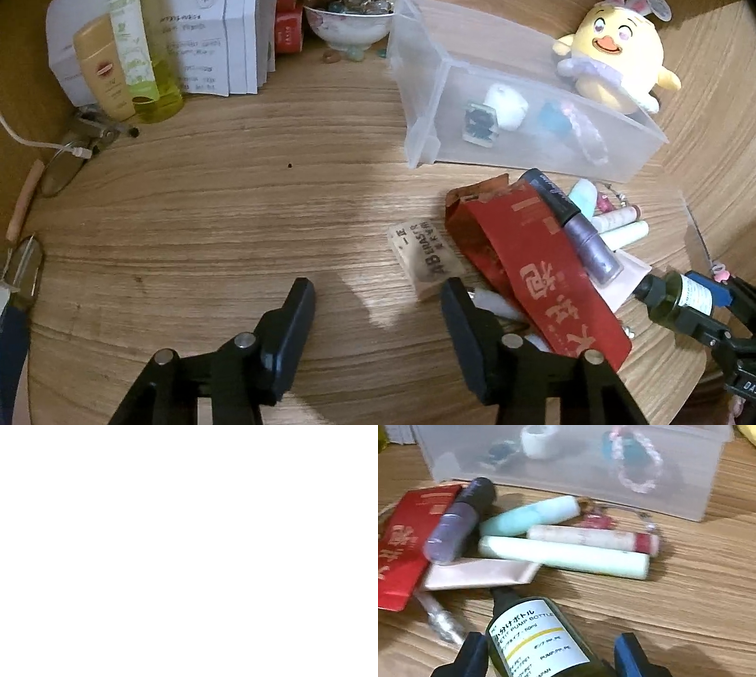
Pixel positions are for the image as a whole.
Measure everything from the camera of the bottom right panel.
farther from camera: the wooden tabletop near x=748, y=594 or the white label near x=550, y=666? That's the wooden tabletop.
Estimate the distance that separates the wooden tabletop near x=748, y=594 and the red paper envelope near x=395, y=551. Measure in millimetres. That's roughly 233 mm.
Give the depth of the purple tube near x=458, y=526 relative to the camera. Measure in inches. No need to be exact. Estimated at 7 in.
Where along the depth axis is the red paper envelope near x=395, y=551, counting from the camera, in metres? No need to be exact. Looks like 0.19 m.
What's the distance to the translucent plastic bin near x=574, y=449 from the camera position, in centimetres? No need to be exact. About 20 cm.
